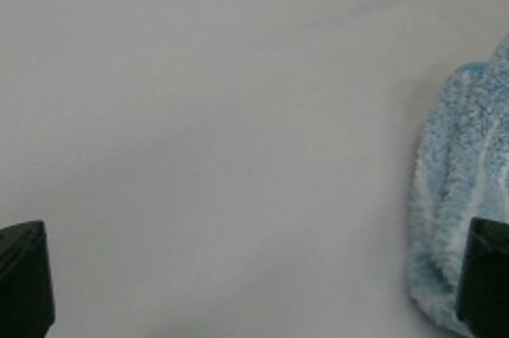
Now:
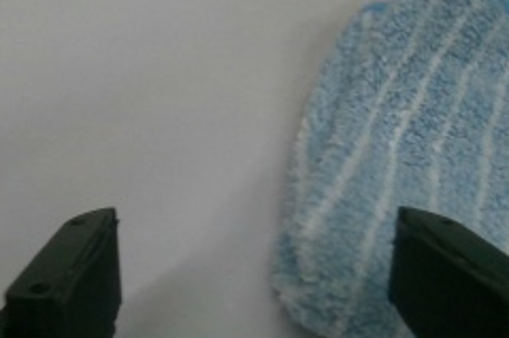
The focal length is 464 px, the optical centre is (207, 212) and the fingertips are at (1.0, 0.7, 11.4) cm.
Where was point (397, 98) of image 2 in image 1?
[500, 143]
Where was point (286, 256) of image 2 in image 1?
[423, 271]
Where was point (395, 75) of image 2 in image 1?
[498, 123]
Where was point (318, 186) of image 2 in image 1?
[453, 211]
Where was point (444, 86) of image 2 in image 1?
out of view
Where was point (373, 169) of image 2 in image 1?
[494, 199]
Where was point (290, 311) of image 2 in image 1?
[436, 315]
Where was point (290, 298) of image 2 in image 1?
[438, 303]
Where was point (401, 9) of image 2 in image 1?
[500, 69]
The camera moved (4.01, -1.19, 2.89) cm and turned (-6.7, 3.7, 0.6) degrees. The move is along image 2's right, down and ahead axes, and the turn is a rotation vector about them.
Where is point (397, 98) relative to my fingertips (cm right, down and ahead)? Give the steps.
Match in image 1: (500, 143)
Lens distortion: small
With the camera's turn undone = (500, 143) rotated by (6.7, -3.7, -0.6) degrees = (465, 87)
Parallax in x = 465 − 397 = 68 px
Pixels from centre = 465 − 207 = 258 px
Depth = (focal length × move right − pixels from centre × move ahead) / parallax = (464 × 4.01 − 258 × 2.89) / 68 = (1860.64 − 745.62) / 68 = 1115.02 / 68 = 16.4 cm
Right of the camera = (x − centre x) × depth / focal length = (397 − 207) × 16.4 / 464 = 6.7 cm
Down from the camera = (y − centre y) × depth / focal length = (98 − 212) × 16.4 / 464 = -4.0 cm
From the fingertips = (right, down, depth) − fingertips = (6.7, -4.0, 16.4) − (1.0, 0.7, 11.4) = (5.7, -4.7, 5.0) cm
Is that point where the fingertips would close? no
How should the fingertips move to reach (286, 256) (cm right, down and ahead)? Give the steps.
Match in image 1: (423, 271)
Lens distortion: small
With the camera's turn undone = (423, 271) rotated by (6.7, -3.7, -0.6) degrees = (386, 214)
Parallax in x = 386 − 286 = 100 px
Pixels from centre = 386 − 207 = 179 px
Depth = (focal length × move right − pixels from centre × move ahead) / parallax = (464 × 4.01 − 179 × 2.89) / 100 = (1860.64 − 517.31) / 100 = 1343.33 / 100 = 13.4 cm
Right of the camera = (x − centre x) × depth / focal length = (286 − 207) × 13.4 / 464 = 2.3 cm
Down from the camera = (y − centre y) × depth / focal length = (256 − 212) × 13.4 / 464 = 1.3 cm
From the fingertips = (right, down, depth) − fingertips = (2.3, 1.3, 13.4) − (1.0, 0.7, 11.4) = (1.3, 0.6, 2.0) cm
Is that point where the fingertips would close? no
